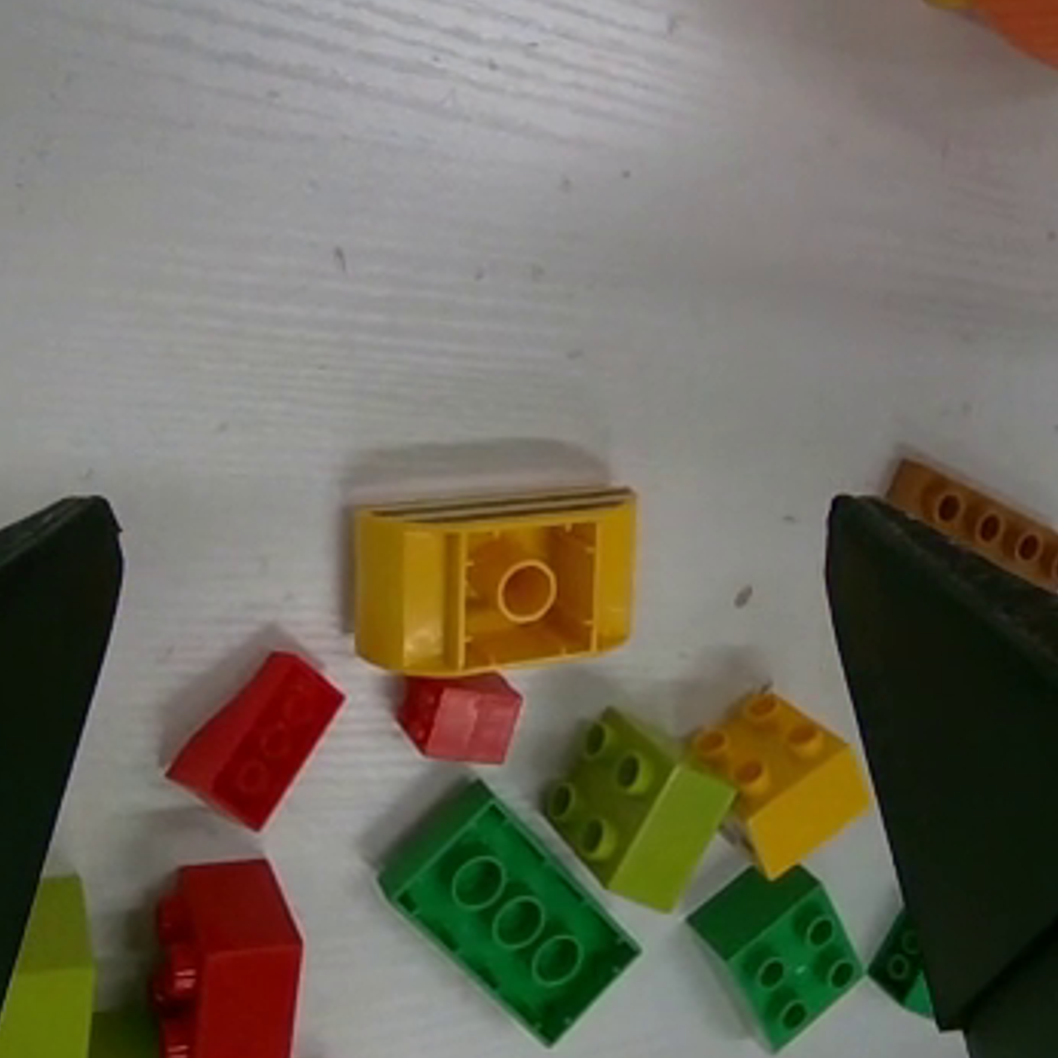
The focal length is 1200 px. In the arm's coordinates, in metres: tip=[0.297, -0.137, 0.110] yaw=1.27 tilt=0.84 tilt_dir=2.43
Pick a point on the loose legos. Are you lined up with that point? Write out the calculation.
Loose legos: pixel (503, 882)
Where the gripper would land, going straight down: (283, 411)
Gap right in the image ≈ 0.045 m
Gap up in the image ≈ -0.110 m
Image right, in the arm's axes = (cos(yaw), sin(yaw)) = (cos(1.27), sin(1.27)) = (0.296, 0.955)
Image up, in the arm's axes = (-sin(yaw), cos(yaw)) = (-0.955, 0.296)
Move = gap right × image right + gap up × image up = 0.045 × (0.296, 0.955) + (-0.110) × (-0.955, 0.296) = (0.118, 0.010) m
New position = tip + move = (0.297, -0.137) + (0.118, 0.010) = (0.415, -0.127) m
Distance to move = √(0.118² + 0.010²) = 0.118 m
Lined up (within 0.02 m)? 0.118 ≥ 0.02, so no
